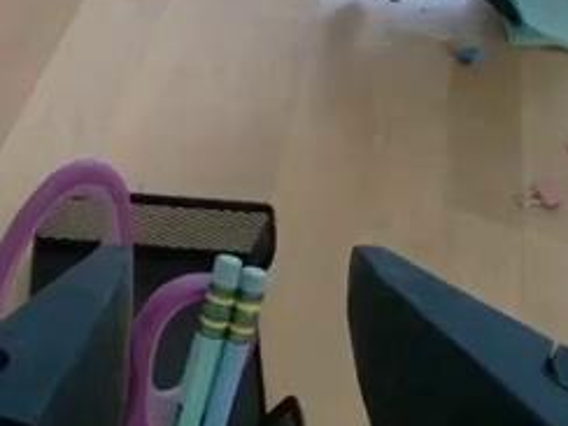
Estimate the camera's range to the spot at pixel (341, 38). Roughly 48.8 centimeters from the viewpoint.
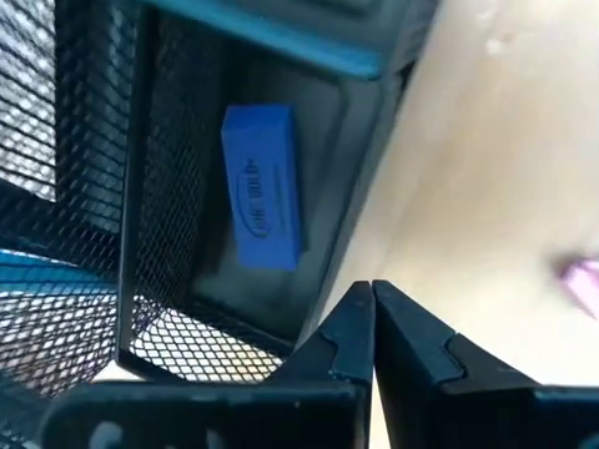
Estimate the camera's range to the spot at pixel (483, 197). Roughly 11.0 centimeters from the viewpoint.
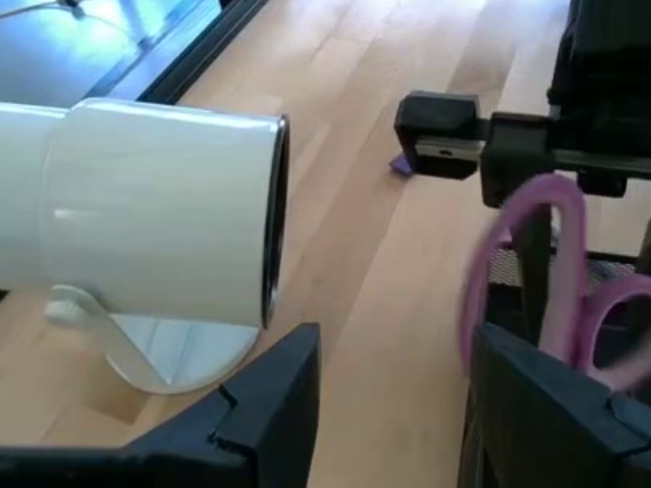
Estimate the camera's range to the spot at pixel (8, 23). Roughly 242.8 centimeters from the viewpoint.
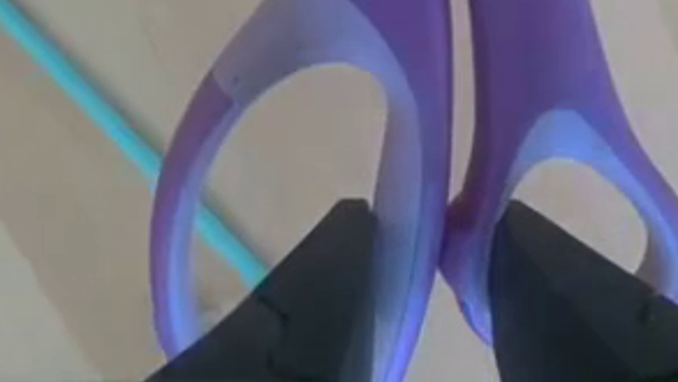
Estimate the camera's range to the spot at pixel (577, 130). Roughly 8.8 centimeters from the viewpoint.
